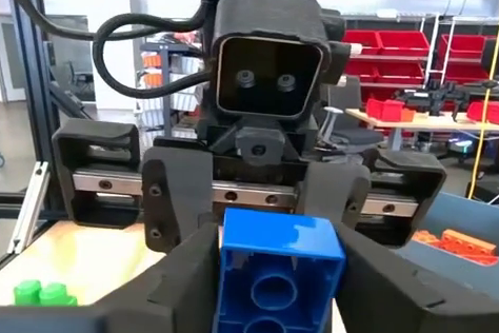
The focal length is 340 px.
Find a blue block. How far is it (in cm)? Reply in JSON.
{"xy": [282, 254], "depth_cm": 8.5}
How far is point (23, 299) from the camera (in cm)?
35.4
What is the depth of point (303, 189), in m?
0.15
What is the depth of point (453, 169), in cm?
361.2
